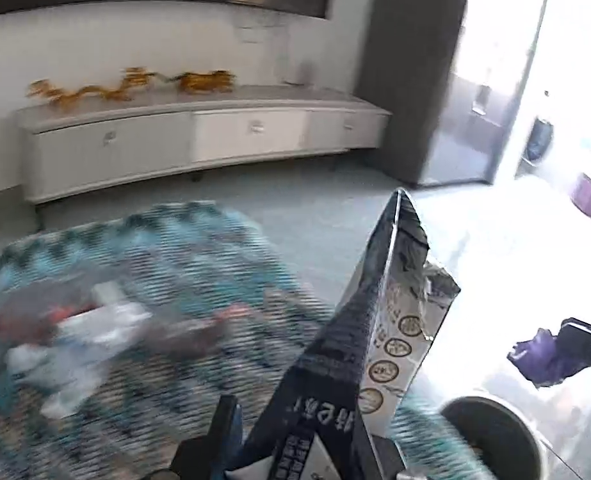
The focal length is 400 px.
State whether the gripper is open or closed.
Closed on an item
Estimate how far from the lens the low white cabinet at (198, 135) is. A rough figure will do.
152 cm
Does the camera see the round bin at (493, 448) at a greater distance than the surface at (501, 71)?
no
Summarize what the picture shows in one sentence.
A gripper holds a crumpled dark and white printed package in a bright room with a teal patterned surface, a low pale cabinet and a round bin.
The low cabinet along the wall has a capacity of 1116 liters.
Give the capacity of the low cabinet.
1116 liters
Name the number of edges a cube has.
12 edges
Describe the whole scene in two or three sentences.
A crumpled, printed dark and white package is held up in the foreground, with a teal patterned surface and blurry clear and red wrappers behind it. A low white cabinet with gold-colored ornaments on top stands along the far wall, next to a tall dark unit. At the right are a round bin, a purple crumpled item and a bright, shiny floor.
